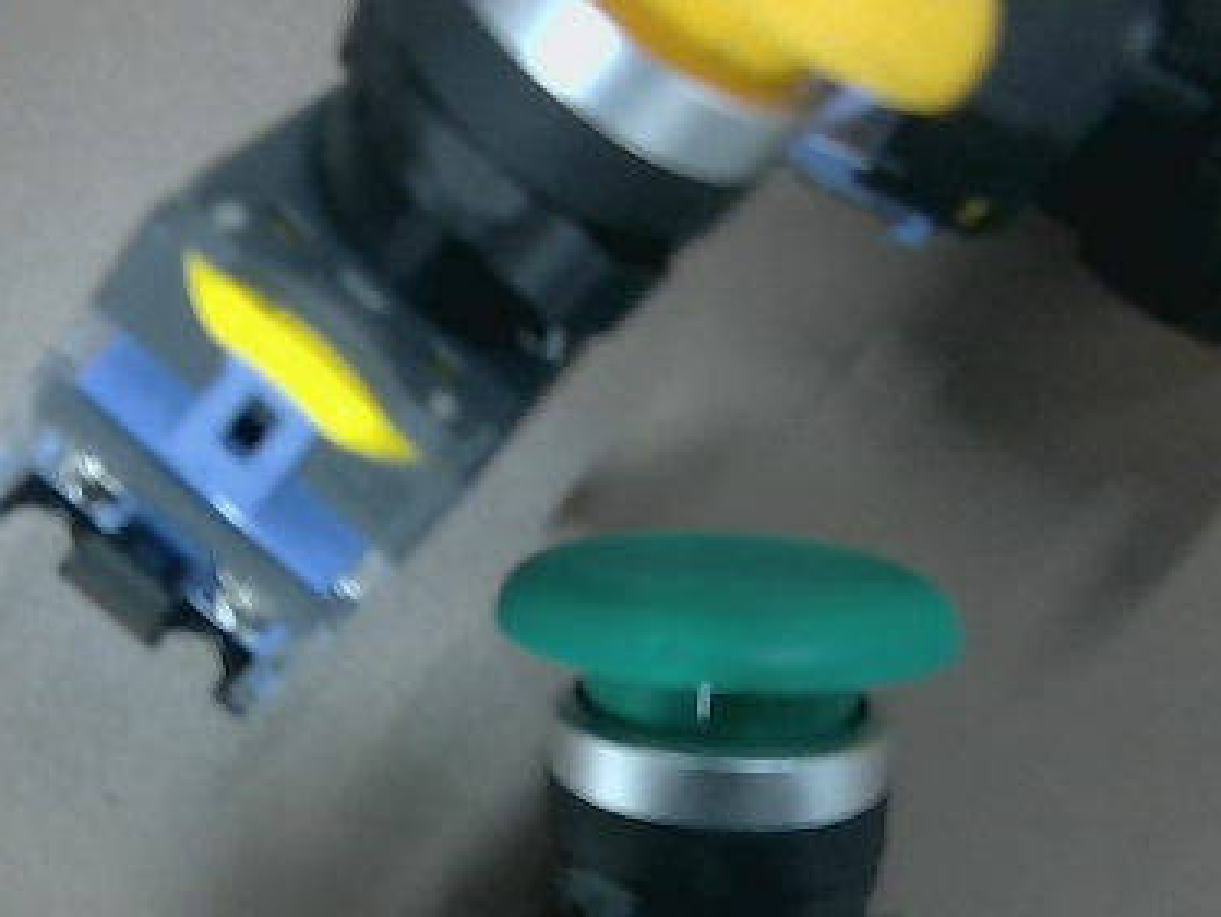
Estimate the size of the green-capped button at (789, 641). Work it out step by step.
Actual size ≈ 3.7 cm
Edge pixels: (501, 626), (955, 650)
Size in the image = √((955 − 501)² + (650 − 626)²) = 455 px
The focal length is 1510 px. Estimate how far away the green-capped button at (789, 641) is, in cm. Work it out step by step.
Distance = focal length × actual size / size in the image = 1510 × 3.7 / 455 = 12.3 cm
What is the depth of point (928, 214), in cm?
12.5
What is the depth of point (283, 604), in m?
0.115
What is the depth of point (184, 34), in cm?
14.2
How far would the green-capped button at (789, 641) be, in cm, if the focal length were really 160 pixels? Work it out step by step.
Distance = focal length × actual size / size in the image = 160 × 3.7 / 455 = 1.3 cm
